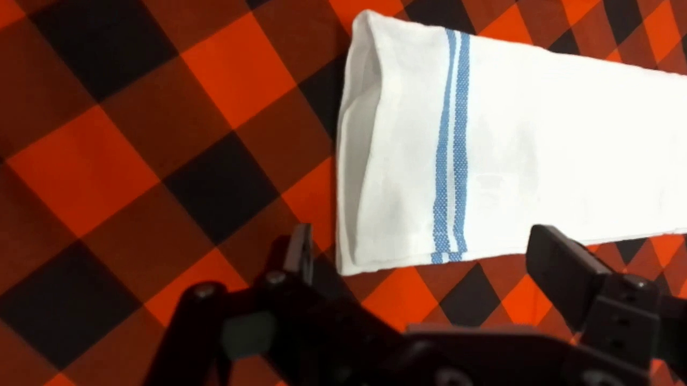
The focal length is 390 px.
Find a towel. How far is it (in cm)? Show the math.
Pixel: (506, 135)
Edges: (511, 42), (511, 253)
Span in the image = 253 − 42 = 211 px
Actual span ≈ 13.5 cm
Distance from the camera = focal length × actual span / span in the image = 390 × 13.5 / 211 = 25.0 cm
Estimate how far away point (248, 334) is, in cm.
11.1
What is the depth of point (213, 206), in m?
0.18
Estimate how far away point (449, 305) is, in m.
0.25
